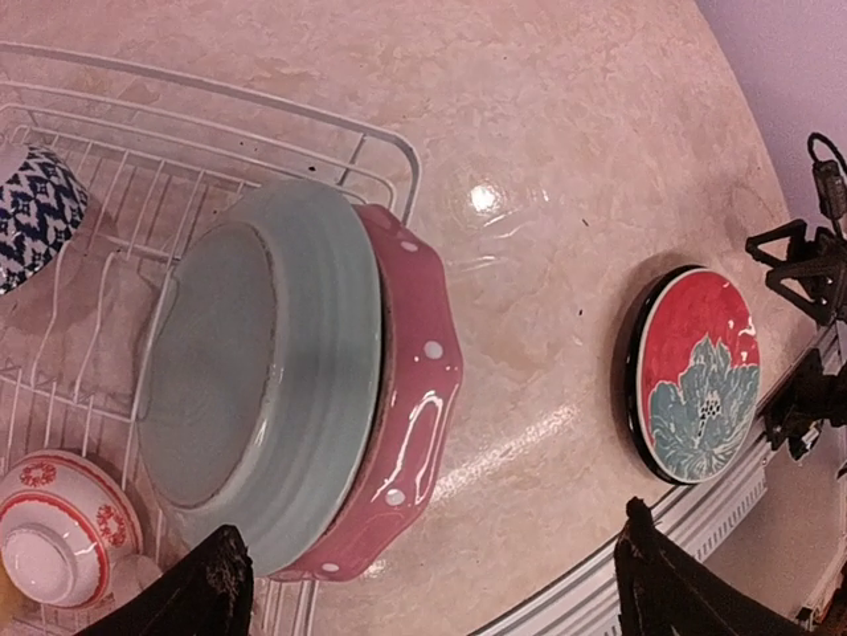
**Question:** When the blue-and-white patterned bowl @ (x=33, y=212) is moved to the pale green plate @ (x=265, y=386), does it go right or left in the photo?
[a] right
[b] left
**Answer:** a

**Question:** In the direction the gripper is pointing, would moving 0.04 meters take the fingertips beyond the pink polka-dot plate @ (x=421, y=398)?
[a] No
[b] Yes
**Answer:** a

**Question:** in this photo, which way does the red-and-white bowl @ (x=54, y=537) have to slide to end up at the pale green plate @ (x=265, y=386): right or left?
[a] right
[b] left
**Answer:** a

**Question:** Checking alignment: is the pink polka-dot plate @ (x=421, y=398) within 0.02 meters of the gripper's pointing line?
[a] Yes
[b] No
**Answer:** a

